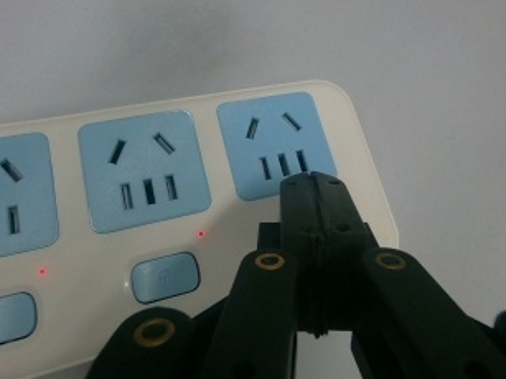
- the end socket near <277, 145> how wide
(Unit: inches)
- about 1.3 in
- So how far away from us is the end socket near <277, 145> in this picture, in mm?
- about 118 mm
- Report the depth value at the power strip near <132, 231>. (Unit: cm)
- about 10.1 cm
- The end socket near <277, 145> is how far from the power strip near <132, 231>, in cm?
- about 5.1 cm
